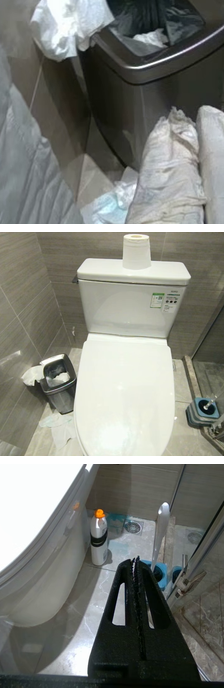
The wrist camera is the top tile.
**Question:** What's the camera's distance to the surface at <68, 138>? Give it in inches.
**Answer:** 30.3

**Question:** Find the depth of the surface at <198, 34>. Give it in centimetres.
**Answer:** 64.4

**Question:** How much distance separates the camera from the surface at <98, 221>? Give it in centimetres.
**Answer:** 78.5

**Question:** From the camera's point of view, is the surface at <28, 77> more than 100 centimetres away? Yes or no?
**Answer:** No

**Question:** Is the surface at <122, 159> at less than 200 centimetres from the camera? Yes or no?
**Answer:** Yes

